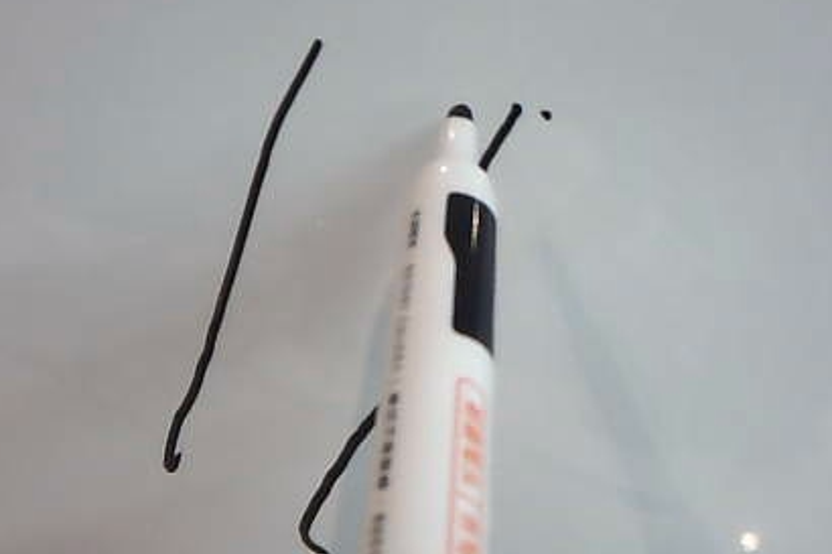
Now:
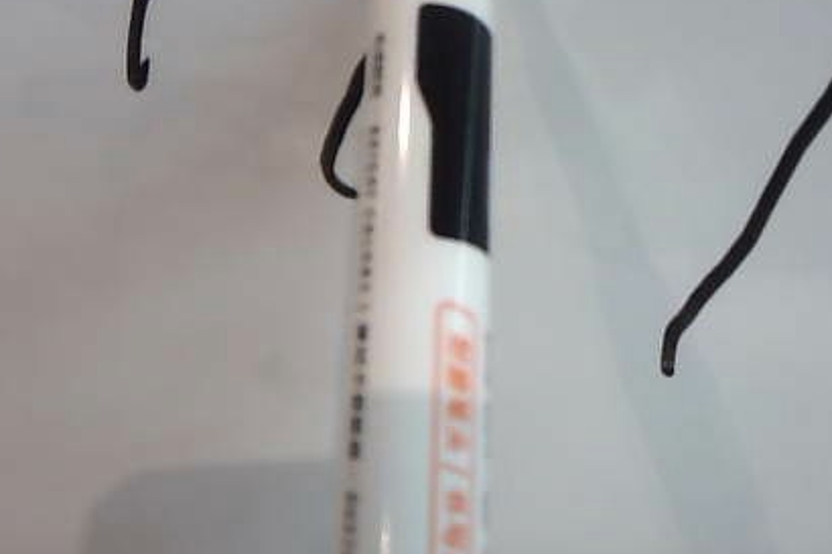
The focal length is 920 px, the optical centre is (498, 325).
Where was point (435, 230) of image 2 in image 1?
moved
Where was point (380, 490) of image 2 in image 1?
moved
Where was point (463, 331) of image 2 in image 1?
moved
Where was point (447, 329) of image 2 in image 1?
moved
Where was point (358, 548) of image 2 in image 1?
moved
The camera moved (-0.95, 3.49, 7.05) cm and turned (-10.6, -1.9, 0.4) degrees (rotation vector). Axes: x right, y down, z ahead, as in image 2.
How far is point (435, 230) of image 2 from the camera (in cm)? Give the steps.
Match in image 1: it moved, so can't triangulate
Estimated depth ≈ 9.9 cm
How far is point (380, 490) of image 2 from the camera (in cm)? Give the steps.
Match in image 1: it moved, so can't triangulate
Estimated depth ≈ 9.0 cm
